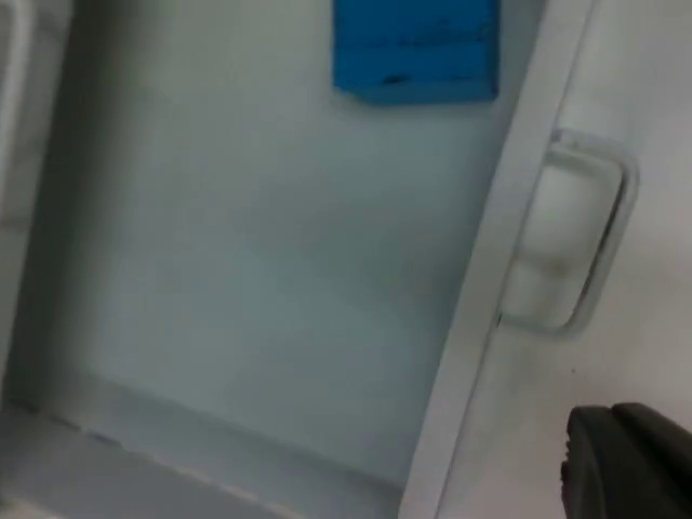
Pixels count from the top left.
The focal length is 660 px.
which farther the spot at (309,140) or the spot at (487,295): The spot at (309,140).
less depth (the spot at (496,98) vs the spot at (155,433)): The spot at (496,98).
the spot at (378,125) vs the spot at (611,83) closest: The spot at (611,83).
